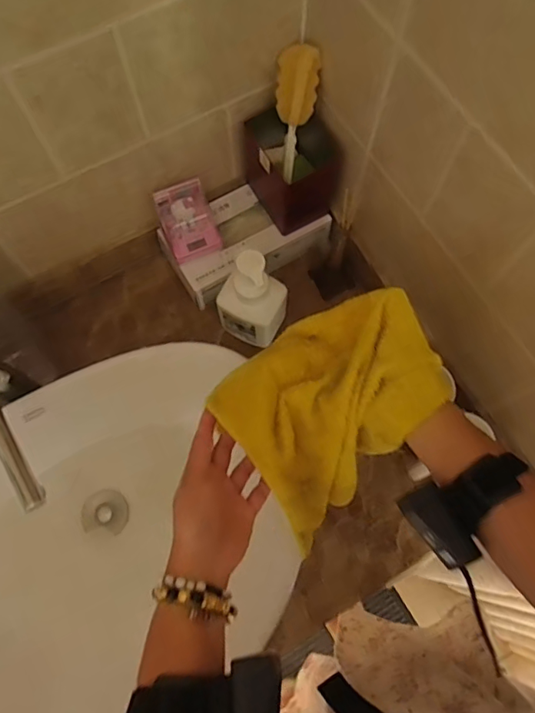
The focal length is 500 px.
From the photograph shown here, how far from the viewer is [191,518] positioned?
1.275ft

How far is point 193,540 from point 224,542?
0.092 ft

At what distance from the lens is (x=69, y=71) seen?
0.498 metres

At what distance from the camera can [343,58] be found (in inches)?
22.06

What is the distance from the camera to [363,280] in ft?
2.572

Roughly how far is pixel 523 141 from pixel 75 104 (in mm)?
439

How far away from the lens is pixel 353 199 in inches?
27.49

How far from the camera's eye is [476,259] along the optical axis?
53.2 cm

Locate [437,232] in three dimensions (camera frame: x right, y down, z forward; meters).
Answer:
(0.192, -0.140, 0.567)

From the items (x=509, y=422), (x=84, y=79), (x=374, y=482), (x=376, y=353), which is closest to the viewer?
(x=376, y=353)

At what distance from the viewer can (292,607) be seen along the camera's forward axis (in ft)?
2.104

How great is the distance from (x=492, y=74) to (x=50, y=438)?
0.625m

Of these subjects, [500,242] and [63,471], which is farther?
[63,471]

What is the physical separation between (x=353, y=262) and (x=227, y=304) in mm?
227

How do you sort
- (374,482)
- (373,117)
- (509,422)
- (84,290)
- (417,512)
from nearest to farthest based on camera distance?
(417,512) → (373,117) → (509,422) → (374,482) → (84,290)

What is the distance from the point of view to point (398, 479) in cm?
69.7

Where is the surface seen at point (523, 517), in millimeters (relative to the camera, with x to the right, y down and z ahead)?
(196, 123, 378)

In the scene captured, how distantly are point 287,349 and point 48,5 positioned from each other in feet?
1.223

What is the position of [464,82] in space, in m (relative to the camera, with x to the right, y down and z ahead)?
(0.167, -0.232, 0.429)

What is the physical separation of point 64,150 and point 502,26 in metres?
0.449

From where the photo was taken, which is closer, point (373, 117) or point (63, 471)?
point (373, 117)

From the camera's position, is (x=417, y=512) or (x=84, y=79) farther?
(x=84, y=79)

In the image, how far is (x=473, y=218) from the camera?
505 mm
